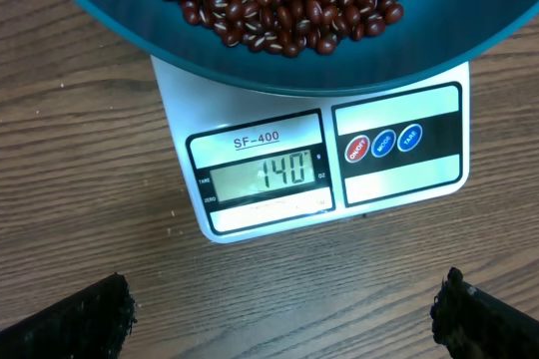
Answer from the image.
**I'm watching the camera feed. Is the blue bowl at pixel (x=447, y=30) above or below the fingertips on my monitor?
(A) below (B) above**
B

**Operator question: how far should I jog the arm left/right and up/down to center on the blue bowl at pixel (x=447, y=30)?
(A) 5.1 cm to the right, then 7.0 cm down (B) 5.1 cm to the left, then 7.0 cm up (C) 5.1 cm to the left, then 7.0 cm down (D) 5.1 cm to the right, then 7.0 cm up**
D

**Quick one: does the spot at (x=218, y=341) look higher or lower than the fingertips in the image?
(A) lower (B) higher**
A

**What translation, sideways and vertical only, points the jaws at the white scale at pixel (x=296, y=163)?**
0.3 cm to the right, then 0.5 cm up.

